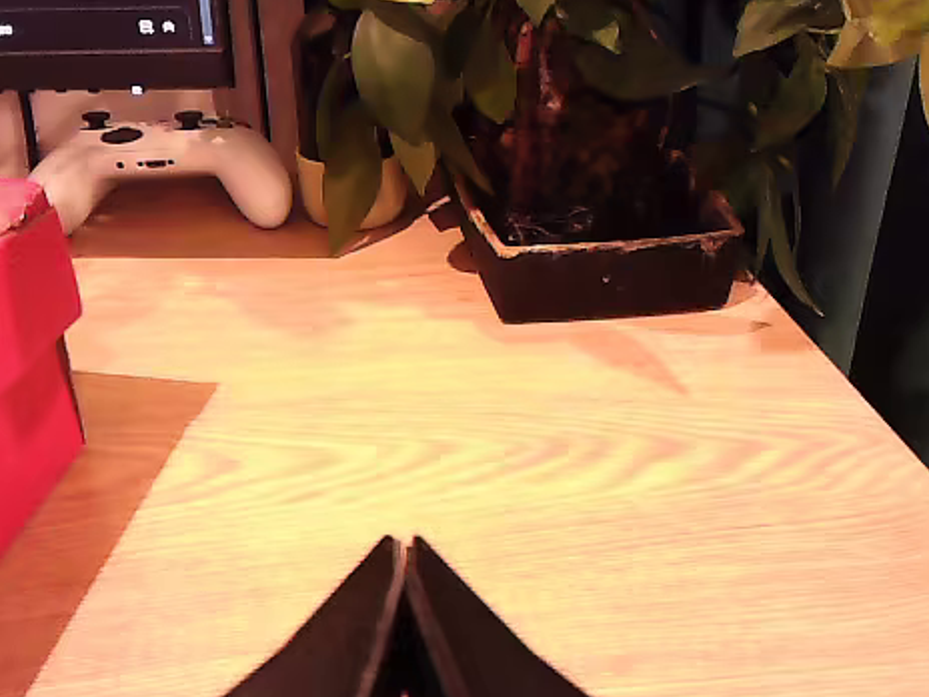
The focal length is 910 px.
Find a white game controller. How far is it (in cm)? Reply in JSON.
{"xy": [107, 155], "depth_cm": 54.6}
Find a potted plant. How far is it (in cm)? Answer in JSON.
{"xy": [499, 45], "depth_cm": 42.0}
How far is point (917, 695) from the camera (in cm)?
26.7
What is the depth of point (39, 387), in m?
0.33
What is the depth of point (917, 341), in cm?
62.1
